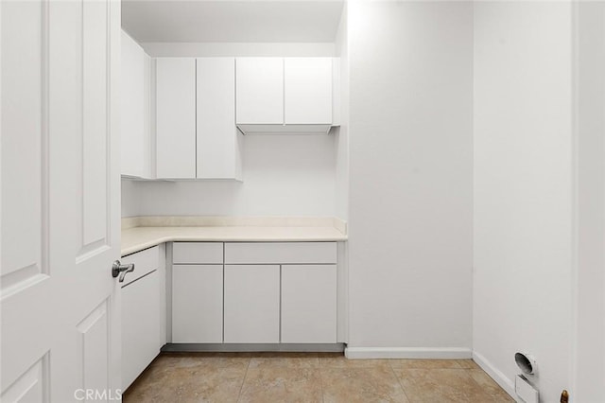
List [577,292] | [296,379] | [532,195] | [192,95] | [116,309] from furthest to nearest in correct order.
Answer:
[192,95]
[296,379]
[532,195]
[116,309]
[577,292]

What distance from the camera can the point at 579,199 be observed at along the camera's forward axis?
54cm

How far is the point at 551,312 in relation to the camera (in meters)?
1.61

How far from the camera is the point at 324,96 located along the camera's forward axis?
8.69ft

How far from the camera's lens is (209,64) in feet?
8.68

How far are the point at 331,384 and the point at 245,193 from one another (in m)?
1.64

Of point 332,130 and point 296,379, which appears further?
point 332,130

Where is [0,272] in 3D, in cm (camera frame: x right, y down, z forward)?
(-52, 12, 60)

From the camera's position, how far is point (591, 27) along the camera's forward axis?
1.68 ft

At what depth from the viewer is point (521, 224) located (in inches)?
71.4

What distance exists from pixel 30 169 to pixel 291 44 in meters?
2.66

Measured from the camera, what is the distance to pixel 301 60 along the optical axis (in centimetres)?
265

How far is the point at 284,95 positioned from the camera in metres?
2.64

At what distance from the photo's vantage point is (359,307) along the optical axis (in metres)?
2.32

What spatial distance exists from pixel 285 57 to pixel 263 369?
239cm

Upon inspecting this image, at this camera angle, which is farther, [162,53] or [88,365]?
[162,53]

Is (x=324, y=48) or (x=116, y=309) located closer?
(x=116, y=309)

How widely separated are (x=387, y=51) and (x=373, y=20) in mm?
219

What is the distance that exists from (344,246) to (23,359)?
189 centimetres

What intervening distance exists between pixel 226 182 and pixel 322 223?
2.98ft

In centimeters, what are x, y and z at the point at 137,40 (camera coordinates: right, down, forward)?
(-139, -136, 295)

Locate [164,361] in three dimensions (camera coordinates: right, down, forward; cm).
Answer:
(-90, 105, 229)

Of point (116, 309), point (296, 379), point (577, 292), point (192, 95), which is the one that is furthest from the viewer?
point (192, 95)
